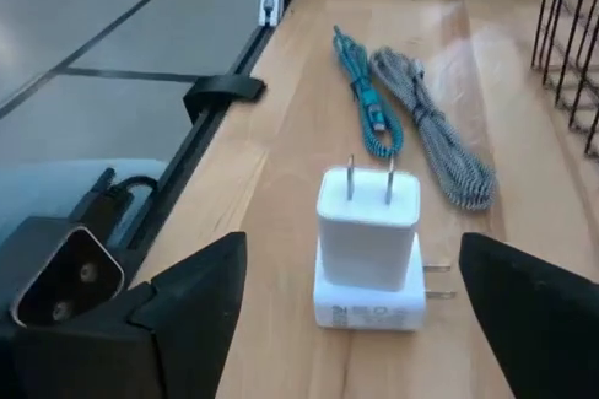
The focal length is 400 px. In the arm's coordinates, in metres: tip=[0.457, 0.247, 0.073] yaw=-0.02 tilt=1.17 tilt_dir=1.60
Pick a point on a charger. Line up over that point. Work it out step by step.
Charger: at (368, 286)
Spot straight below the gripper: (359, 365)
Offset right in the image: about 0.006 m
Offset up in the image: about 0.017 m
Image right, in the arm's axes = (cos(yaw), sin(yaw)) = (cos(-0.02), sin(-0.02)) = (1.000, -0.020)
Image up, in the arm's axes = (-sin(yaw), cos(yaw)) = (0.020, 1.000)
Move = offset right * image right + offset up * image up = 0.006 * (1.000, -0.020) + 0.017 * (0.020, 1.000) = (0.006, 0.017) m
Target = tip + move = (0.457, 0.247) + (0.006, 0.017) = (0.463, 0.264) m
Distance to move = sqrt(0.006^2 + 0.017^2) = 0.018 m
Lined up to begin with (within 0.02 m)? 0.018 < 0.02, so yes
